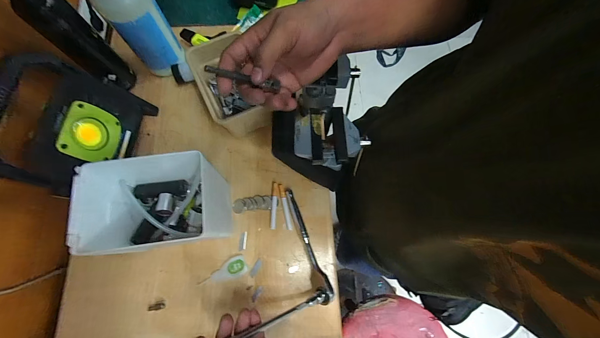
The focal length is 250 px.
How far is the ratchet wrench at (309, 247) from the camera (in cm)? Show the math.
Edges: (290, 189), (328, 303)
Physical size across the view ≈ 20.6 cm
Size in pixels = √((328 - 290)² + (303 - 189)²) = 120 px
Depth = focal length × physical size / size in pixels = 250 × 20.6 / 120 = 42.9 cm
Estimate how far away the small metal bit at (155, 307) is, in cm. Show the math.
Edges: (147, 309), (165, 304)
Physical size across the view ≈ 3.1 cm
Size in pixels = √((165 - 147)² + (309 - 304)²) = 19 px
Depth = focal length × physical size / size in pixels = 250 × 3.1 / 19 = 40.8 cm
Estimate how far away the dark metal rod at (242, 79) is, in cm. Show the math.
Edges: (204, 69), (280, 86)
Physical size across the view ≈ 8.0 cm
Size in pixels = √((280 - 204)² + (86 - 69)²) = 78 px
Depth = focal length × physical size / size in pixels = 250 × 8.0 / 78 = 25.6 cm
